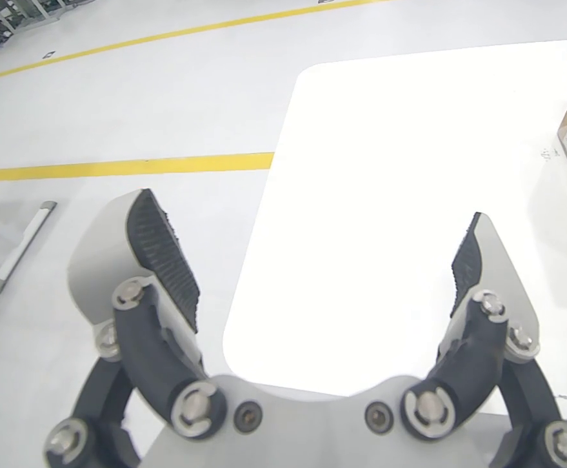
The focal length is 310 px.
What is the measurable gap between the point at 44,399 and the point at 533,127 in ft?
4.948

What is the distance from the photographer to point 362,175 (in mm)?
435

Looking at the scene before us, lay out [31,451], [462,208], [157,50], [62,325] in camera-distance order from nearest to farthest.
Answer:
[462,208]
[31,451]
[62,325]
[157,50]

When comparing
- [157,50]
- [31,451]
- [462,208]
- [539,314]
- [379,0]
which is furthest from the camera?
[157,50]

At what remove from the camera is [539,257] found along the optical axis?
0.310 meters

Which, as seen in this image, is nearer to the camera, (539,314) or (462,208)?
(539,314)

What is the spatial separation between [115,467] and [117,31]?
3612 mm

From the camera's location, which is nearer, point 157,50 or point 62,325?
point 62,325

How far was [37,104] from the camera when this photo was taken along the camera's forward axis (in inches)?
93.37

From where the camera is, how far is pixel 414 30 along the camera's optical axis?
62.94 inches

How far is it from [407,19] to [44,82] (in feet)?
9.537

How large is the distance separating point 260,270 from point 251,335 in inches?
3.09

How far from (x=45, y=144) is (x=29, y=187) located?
0.381 m

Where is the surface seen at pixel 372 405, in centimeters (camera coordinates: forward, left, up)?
(6.3, -1.8, -3.4)

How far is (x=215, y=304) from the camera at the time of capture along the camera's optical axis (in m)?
1.095

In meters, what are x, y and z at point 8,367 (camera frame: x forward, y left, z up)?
(1.188, 0.994, -0.482)

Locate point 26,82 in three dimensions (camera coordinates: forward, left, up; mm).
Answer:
(2684, 2276, 1325)

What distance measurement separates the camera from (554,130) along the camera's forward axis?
37.6 cm

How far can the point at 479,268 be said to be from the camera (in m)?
0.094

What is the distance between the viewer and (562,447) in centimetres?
6.1

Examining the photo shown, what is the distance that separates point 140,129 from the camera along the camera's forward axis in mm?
1790

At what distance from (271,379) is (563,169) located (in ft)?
1.442

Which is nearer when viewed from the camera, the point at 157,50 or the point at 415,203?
the point at 415,203
